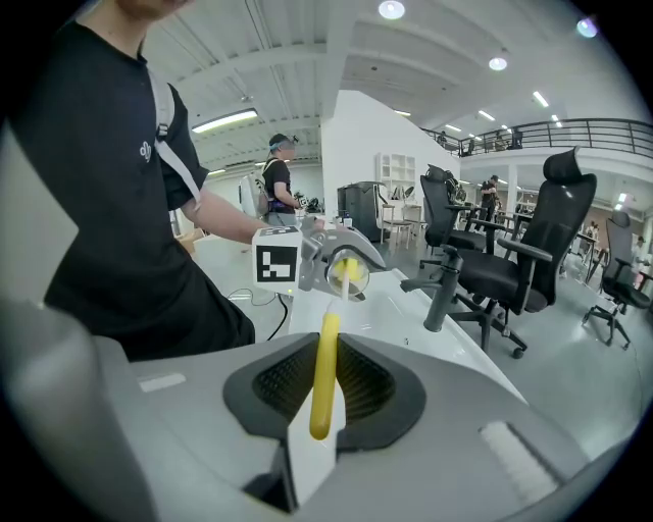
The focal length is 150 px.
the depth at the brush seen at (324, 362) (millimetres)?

95 mm

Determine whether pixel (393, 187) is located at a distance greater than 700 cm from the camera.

Nope

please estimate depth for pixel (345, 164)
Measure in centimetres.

307.2 cm

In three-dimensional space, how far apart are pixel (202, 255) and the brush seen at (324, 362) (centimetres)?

366.5 cm

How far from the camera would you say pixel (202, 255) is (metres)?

2.652 m

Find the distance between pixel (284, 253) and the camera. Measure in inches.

7.3 in

